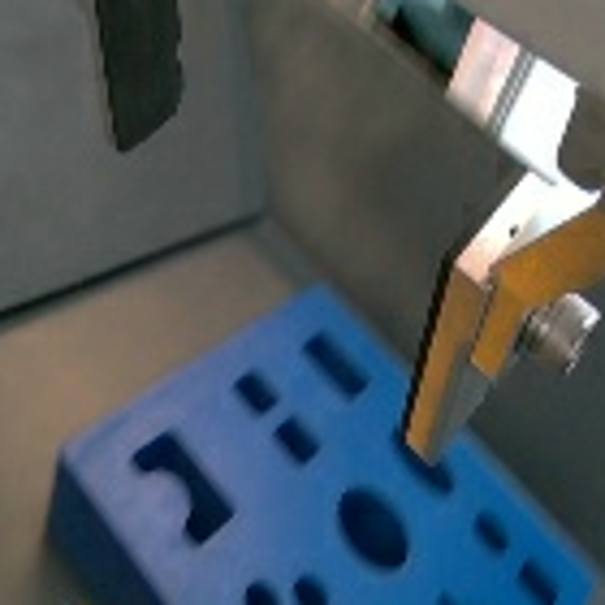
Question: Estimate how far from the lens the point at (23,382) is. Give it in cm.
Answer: 39.2 centimeters

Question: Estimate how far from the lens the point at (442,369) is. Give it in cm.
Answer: 12.3 centimeters

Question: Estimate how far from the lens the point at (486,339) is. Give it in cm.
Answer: 11.5 centimeters

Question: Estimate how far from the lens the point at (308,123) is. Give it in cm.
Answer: 59.2 centimeters

